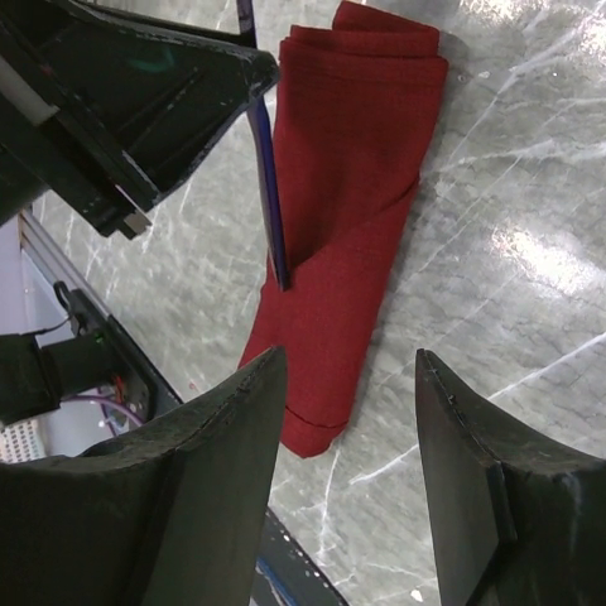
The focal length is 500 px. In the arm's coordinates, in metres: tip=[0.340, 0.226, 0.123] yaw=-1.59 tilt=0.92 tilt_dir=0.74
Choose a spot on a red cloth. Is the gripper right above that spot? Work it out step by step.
Red cloth: at (360, 89)
Going straight down, the gripper lands at: (515, 295)
Error right in the picture ≈ -0.068 m
Error up in the picture ≈ 0.092 m
Picture right, in the arm's axes = (cos(yaw), sin(yaw)) = (cos(-1.59), sin(-1.59)) = (-0.019, -1.000)
Picture up, in the arm's axes = (-sin(yaw), cos(yaw)) = (1.000, -0.019)
Move = error right × picture right + error up × picture up = -0.068 × (-0.019, -1.000) + 0.092 × (1.000, -0.019) = (0.093, 0.066) m
New position = tip + move = (0.340, 0.226) + (0.093, 0.066) = (0.433, 0.292) m
Length of the move = √(0.093² + 0.066²) = 0.114 m
Lined up (within 0.02 m)? 0.114 ≥ 0.02, so no
